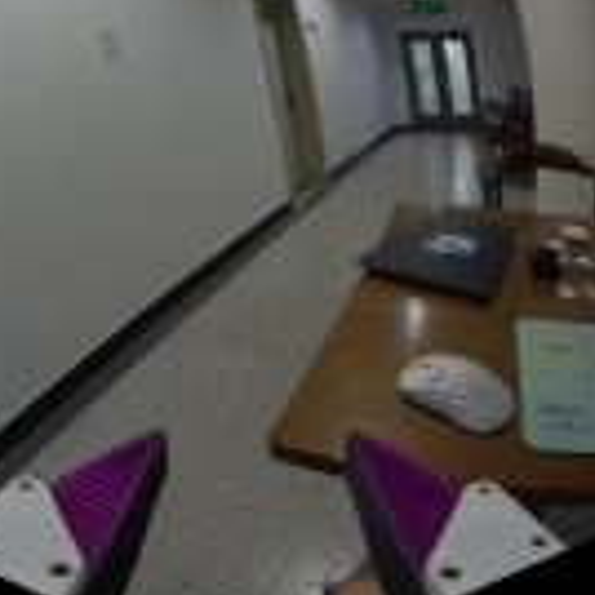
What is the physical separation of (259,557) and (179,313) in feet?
5.053

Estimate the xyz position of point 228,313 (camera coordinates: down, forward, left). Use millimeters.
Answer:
(85, 2114, 376)

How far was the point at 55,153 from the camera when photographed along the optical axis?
135.7 centimetres

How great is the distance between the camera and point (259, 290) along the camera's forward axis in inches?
90.41

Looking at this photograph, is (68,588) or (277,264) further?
(277,264)

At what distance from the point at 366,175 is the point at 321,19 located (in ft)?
6.444

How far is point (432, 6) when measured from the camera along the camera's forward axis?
199.41 inches

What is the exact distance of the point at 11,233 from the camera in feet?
4.051

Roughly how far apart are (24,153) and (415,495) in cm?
172.0

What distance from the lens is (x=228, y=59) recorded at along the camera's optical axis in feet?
7.624

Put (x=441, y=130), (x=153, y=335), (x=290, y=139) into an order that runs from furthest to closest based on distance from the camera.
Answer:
(x=441, y=130), (x=290, y=139), (x=153, y=335)

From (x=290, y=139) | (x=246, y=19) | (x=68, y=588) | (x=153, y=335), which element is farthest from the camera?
(x=290, y=139)

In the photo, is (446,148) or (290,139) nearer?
(290,139)

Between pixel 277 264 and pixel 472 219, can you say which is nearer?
pixel 472 219

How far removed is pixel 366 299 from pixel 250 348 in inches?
51.46

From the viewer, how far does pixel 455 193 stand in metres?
3.449

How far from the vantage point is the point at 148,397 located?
157.4 centimetres

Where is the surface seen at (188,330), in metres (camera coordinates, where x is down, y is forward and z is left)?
(0.177, 2.005, 0.574)

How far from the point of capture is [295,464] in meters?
0.368

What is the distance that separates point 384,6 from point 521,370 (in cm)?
747.3

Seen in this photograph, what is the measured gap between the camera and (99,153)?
1576 millimetres

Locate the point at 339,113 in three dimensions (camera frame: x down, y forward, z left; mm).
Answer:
(-2225, 4338, -558)

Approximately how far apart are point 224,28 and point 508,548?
2942mm
